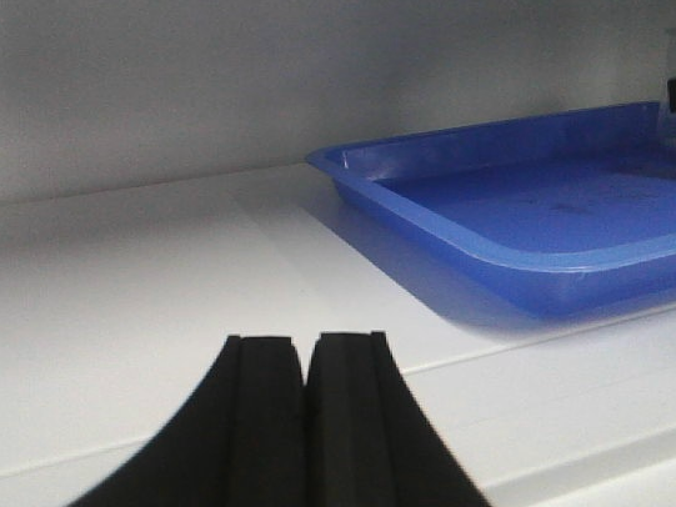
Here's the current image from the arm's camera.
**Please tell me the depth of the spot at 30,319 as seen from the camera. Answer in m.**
That's 0.28 meters.

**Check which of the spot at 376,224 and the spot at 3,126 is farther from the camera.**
My answer is the spot at 3,126.

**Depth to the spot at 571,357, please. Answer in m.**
Estimated at 0.22 meters.

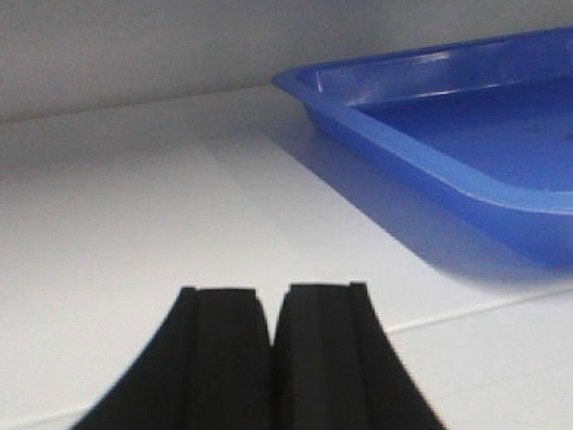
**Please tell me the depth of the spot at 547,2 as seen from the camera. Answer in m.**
That's 0.62 meters.

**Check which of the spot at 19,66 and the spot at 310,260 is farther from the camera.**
My answer is the spot at 19,66.

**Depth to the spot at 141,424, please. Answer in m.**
Estimated at 0.08 meters.

